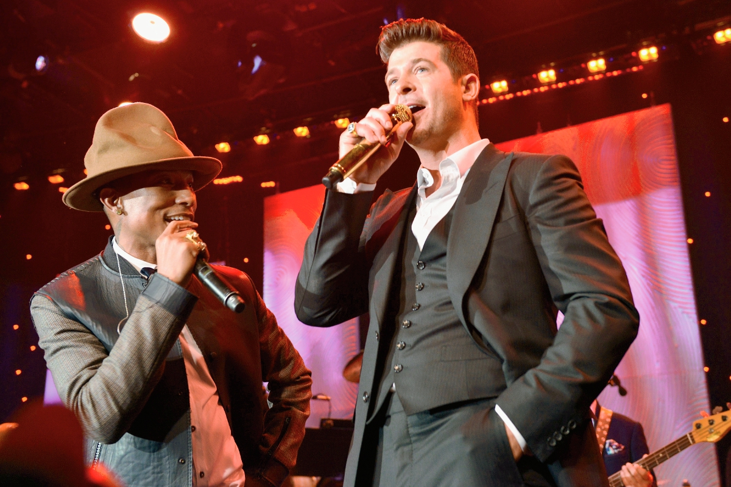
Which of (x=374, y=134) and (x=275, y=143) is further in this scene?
(x=275, y=143)

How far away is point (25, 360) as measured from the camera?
6605 millimetres

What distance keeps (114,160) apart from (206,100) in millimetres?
4803

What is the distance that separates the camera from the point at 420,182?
1797mm

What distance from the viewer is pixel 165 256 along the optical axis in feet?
5.65

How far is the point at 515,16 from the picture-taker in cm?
542

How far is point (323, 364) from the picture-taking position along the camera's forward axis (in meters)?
6.82

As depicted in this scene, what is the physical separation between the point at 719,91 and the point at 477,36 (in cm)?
213

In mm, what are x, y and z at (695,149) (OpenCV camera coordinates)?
(2816, -802, 5352)

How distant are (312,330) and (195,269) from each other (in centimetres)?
541

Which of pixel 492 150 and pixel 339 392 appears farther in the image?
pixel 339 392

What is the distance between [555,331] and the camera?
1.45m

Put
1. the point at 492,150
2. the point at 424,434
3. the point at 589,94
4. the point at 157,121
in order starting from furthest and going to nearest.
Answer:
the point at 589,94 → the point at 157,121 → the point at 492,150 → the point at 424,434

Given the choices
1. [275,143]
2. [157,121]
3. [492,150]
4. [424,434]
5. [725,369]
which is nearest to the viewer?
[424,434]

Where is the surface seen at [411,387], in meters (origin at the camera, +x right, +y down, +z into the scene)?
(0.10, 0.33, 1.42)

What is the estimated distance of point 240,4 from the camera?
17.0 feet

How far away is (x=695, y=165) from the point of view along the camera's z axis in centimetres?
532

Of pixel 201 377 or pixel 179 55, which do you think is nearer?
pixel 201 377

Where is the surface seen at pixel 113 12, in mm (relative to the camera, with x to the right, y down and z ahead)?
(-2065, -1891, 5137)

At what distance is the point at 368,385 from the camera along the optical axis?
152cm

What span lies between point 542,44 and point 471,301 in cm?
491

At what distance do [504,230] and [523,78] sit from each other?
15.7 ft

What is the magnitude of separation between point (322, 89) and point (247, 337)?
479 cm
